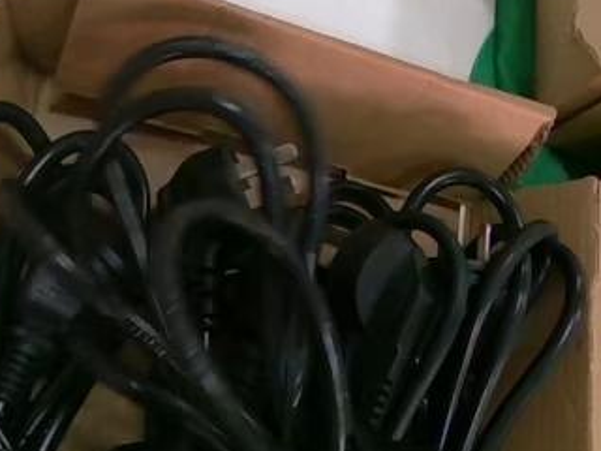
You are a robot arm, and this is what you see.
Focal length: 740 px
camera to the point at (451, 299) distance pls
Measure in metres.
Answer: 0.237 m
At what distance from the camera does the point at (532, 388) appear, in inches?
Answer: 9.8 in
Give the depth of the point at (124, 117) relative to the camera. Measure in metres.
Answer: 0.199 m
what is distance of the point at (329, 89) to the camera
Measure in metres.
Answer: 0.251 m
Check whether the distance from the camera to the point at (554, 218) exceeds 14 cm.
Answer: yes
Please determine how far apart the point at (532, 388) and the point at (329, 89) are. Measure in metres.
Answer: 0.117 m
